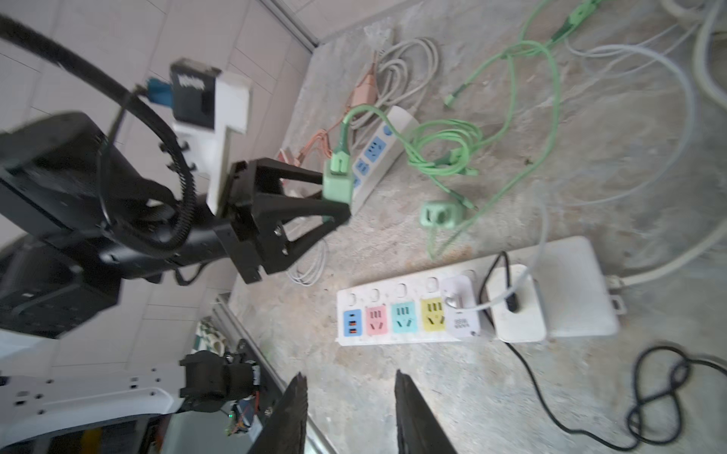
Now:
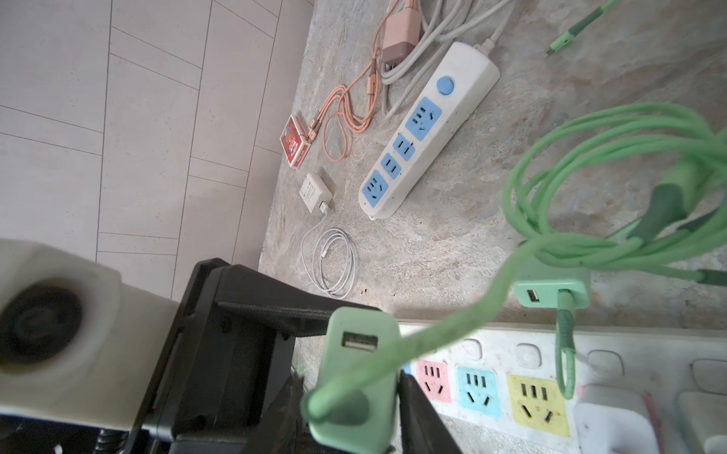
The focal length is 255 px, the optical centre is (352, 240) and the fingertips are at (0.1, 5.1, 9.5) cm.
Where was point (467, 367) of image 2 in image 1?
[397, 303]
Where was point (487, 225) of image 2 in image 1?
[413, 215]
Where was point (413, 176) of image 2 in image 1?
[368, 187]
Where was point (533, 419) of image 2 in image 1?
[434, 324]
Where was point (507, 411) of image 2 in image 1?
[420, 325]
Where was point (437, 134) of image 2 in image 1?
[383, 159]
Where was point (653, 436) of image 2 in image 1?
[469, 282]
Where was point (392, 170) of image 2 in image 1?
[354, 182]
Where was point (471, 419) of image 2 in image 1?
[399, 339]
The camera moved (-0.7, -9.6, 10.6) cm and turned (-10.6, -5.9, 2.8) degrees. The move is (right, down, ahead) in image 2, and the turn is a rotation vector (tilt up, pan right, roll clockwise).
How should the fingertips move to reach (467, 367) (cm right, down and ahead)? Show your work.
Same point in image 1: (397, 303)
Lens distortion: small
Without the rotation = (397, 303) rotated by (10.6, 5.9, -2.8) degrees = (425, 253)
Disparity in y = 253 − 367 = -114 px
Pixels from centre = 253 − 240 = 13 px
Depth = (focal length × move down − pixels from centre × move ahead) / disparity = (255 × (-9.6) − 13 × 10.6) / (-114) = (-2448 − 137.8) / (-114) = -2585.8 / (-114) = 22.7 cm
Right of the camera ≈ 10.2 cm
Down from the camera ≈ 10.5 cm
Offset = (right, down, depth) − fingertips = (10.2, 10.5, 22.7) − (0.1, 5.1, 9.5) = (10.1, 5.4, 13.2) cm
Between the fingers? no
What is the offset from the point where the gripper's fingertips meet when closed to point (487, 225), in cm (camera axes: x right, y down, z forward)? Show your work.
Same point in image 1: (413, 215)
Lens distortion: small
Without the rotation = (413, 215) rotated by (10.6, 5.9, -2.8) degrees = (442, 160)
Disparity in y = 160 − 225 = -65 px
Pixels from centre = 160 − 240 = -80 px
Depth = (focal length × move down − pixels from centre × move ahead) / disparity = (255 × (-9.6) − (-80) × 10.6) / (-65) = (-2448 − (-848)) / (-65) = -1600 / (-65) = 24.6 cm
Right of the camera = (x − centre x) × depth / focal length = (487 − 352) × 24.6 / 255 = 13.0 cm
Down from the camera = (y − centre y) × depth / focal length = (225 − 240) × 24.6 / 255 = -1.4 cm
Offset = (right, down, depth) − fingertips = (13.0, -1.4, 24.6) − (0.1, 5.1, 9.5) = (12.9, -6.5, 15.1) cm
Between the fingers? no
